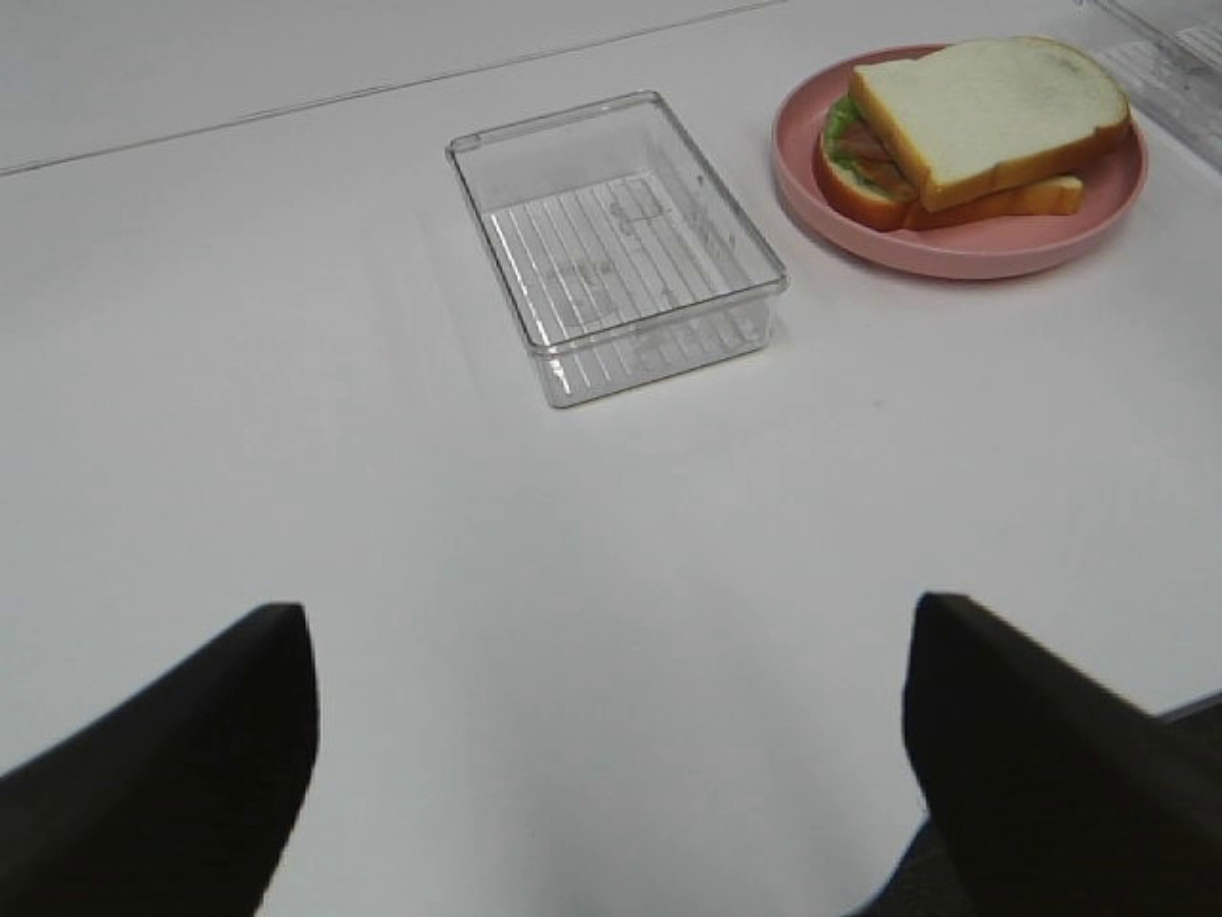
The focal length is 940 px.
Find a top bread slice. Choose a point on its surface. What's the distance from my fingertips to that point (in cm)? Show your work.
Where the fingertips would meet: at (607, 664), depth ≈ 12.1 cm
Top bread slice: at (982, 115), depth ≈ 53.2 cm
Forward = object depth - fingertip depth = 53.2 - 12.1 = 41.1 cm
Right of the fingertips ≈ 21.0 cm
Down from the fingertips ≈ -20.0 cm
Distance = √(forward² + right² + down²) = √(41.1² + 21.0² + (-20.0)²) = 50.3 cm
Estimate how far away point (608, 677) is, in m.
0.38
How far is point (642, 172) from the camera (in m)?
0.60
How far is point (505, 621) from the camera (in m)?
0.40
